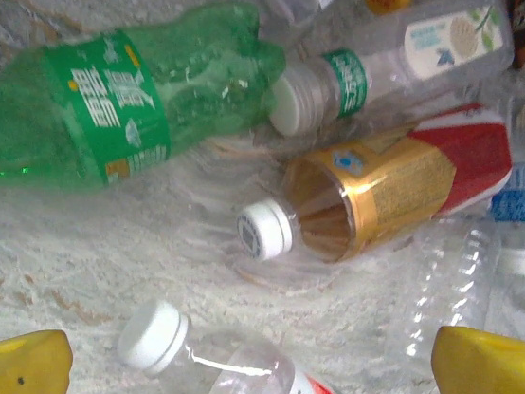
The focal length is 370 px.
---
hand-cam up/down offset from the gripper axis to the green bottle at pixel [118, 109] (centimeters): 4.6 up
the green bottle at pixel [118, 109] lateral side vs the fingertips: left
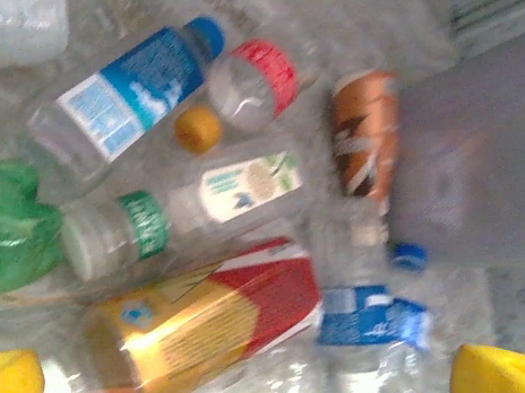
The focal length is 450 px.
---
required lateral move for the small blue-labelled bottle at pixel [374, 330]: right
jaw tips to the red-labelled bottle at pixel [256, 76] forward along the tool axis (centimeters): 24.8
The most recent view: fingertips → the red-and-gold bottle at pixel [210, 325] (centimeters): 14.9
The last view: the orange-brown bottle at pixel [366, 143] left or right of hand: right
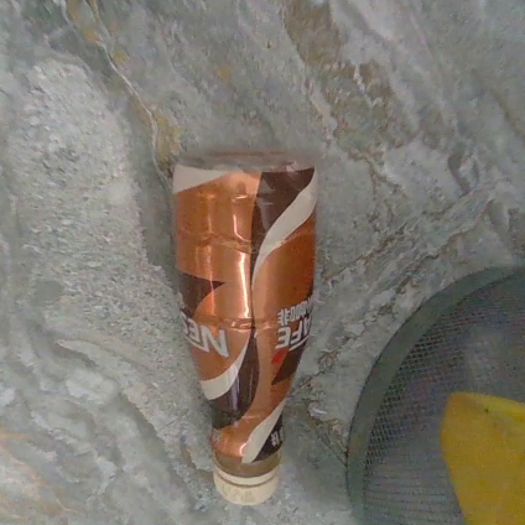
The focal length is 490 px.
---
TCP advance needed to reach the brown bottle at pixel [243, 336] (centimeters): 8.4
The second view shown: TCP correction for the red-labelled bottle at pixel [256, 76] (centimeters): 0.8 to the right, then 2.1 up
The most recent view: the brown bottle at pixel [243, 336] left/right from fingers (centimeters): 1.1 to the right
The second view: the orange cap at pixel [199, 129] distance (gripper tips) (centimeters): 21.3
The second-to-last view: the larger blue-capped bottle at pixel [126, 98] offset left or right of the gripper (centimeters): 6.4 to the left
